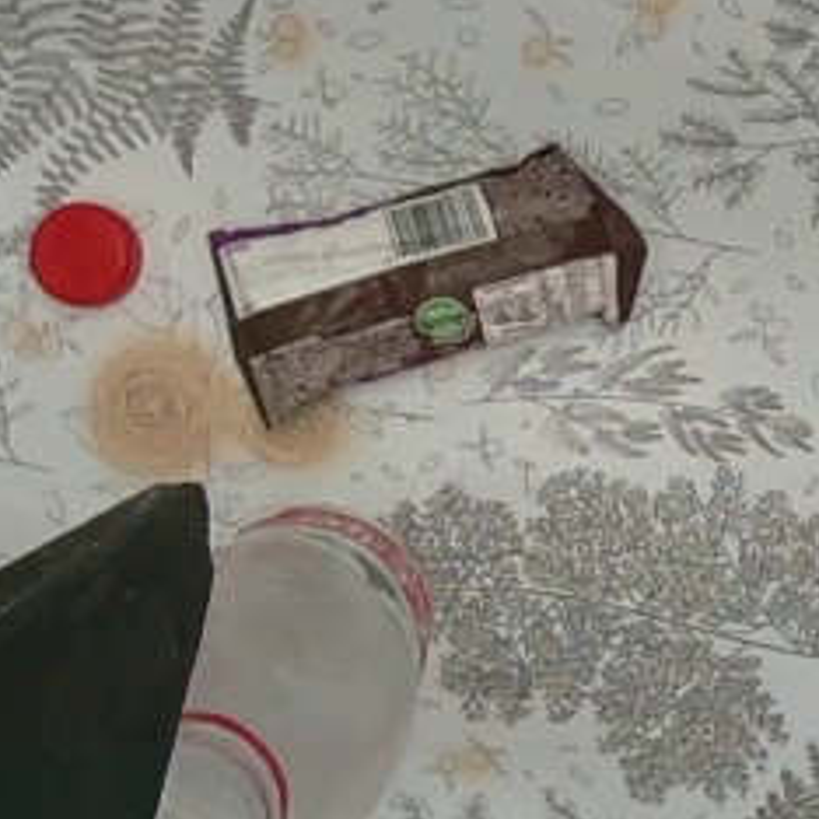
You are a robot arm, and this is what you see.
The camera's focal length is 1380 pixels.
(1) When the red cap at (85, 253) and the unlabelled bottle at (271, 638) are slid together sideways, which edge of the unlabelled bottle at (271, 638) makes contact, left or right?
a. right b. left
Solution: b
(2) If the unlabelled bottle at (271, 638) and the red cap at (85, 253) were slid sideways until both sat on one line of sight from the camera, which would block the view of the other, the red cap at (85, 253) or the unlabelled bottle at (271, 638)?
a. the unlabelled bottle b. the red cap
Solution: a
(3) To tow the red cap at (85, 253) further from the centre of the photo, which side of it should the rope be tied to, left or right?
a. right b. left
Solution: b
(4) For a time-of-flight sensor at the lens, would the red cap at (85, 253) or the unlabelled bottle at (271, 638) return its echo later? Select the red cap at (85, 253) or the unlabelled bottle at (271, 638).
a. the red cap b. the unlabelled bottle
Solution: a
